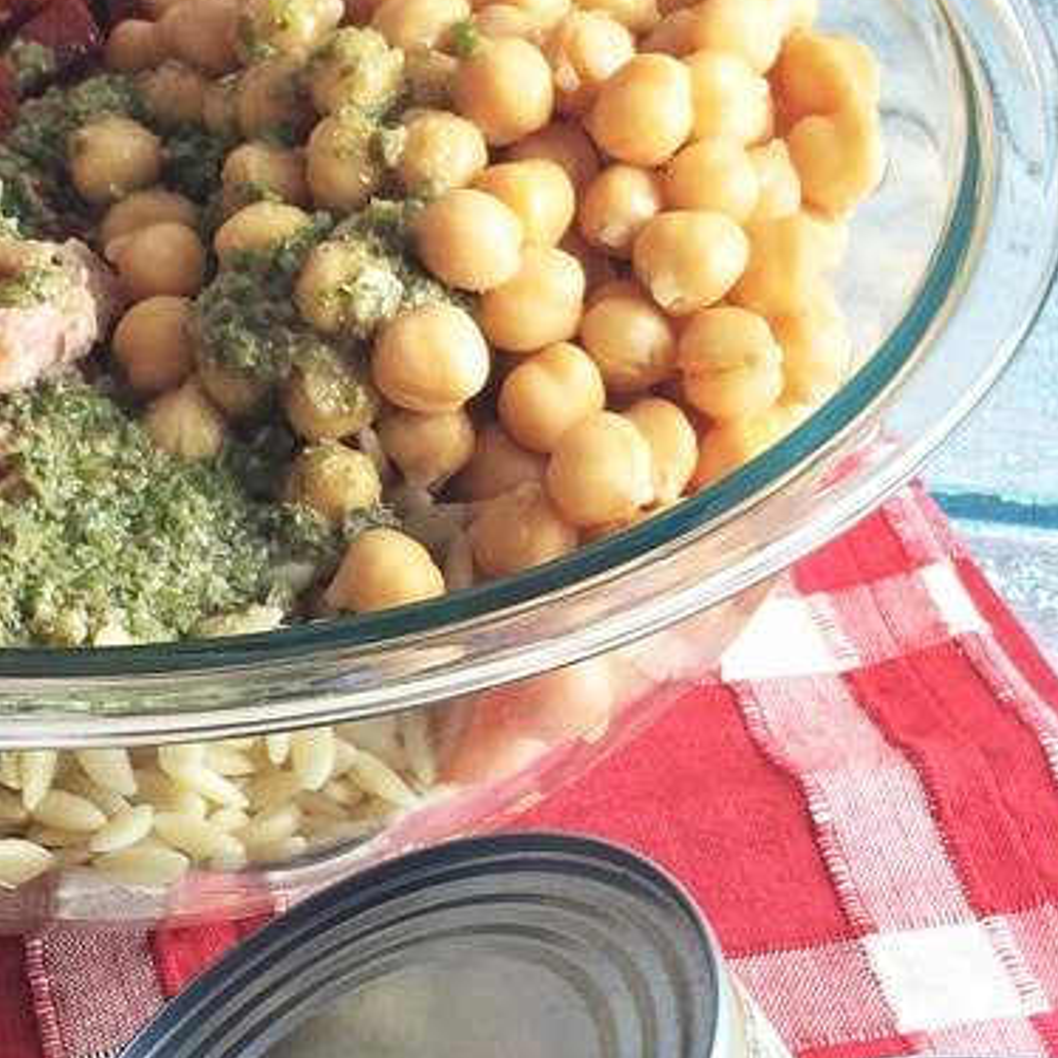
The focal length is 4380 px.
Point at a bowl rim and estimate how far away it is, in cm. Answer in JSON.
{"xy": [60, 691], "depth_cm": 48.6}
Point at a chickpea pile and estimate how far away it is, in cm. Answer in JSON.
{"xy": [485, 233], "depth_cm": 53.7}
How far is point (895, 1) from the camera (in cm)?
60.4
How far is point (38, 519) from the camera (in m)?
0.527
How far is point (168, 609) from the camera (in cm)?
52.5
